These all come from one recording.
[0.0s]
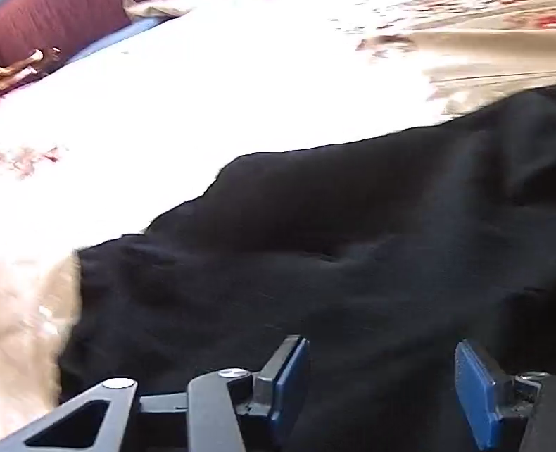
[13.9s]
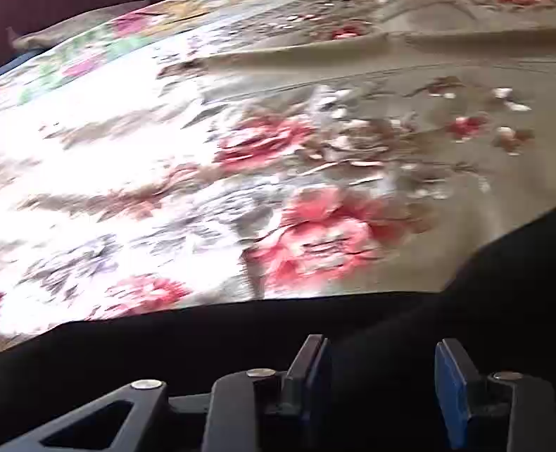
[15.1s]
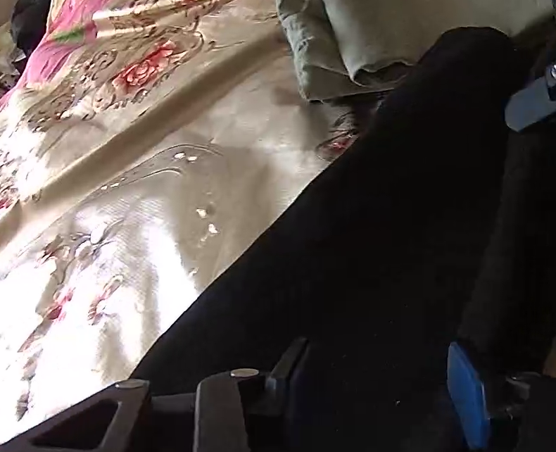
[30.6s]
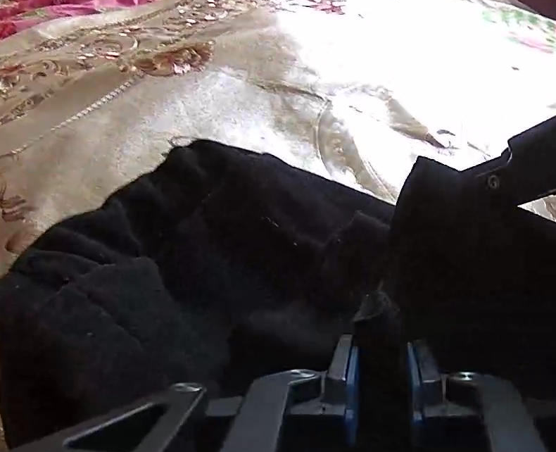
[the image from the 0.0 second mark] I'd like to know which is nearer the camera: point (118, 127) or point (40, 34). It looks like point (118, 127) is nearer.
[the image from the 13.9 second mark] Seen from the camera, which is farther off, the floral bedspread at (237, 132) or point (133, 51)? That would be point (133, 51).
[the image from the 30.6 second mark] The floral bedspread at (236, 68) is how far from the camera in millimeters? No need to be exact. It's about 445 mm away.
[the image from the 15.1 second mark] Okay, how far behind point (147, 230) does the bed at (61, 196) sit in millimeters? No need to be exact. About 139 mm further away.
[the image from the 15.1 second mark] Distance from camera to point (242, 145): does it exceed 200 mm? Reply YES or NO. YES
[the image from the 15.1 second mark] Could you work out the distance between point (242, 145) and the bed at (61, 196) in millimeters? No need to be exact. Best guess: 221 mm.
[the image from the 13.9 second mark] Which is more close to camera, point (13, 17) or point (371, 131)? That's point (371, 131).
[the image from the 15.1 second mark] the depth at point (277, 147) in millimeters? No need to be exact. The depth is 348 mm.
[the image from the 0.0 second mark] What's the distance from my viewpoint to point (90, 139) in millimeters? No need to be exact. 663 mm or so.
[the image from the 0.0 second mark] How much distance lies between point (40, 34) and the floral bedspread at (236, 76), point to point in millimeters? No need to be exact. Straight line: 1689 mm.
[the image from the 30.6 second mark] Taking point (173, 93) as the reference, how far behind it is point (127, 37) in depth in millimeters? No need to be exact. by 124 mm
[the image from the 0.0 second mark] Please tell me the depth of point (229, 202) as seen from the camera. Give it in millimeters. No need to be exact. About 369 mm from the camera.
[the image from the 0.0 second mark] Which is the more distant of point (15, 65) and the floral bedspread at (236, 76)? That's point (15, 65).
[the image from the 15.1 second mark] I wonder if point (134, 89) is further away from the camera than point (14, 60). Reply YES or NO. NO
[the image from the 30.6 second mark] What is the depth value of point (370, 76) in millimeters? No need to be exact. 465 mm, roughly.
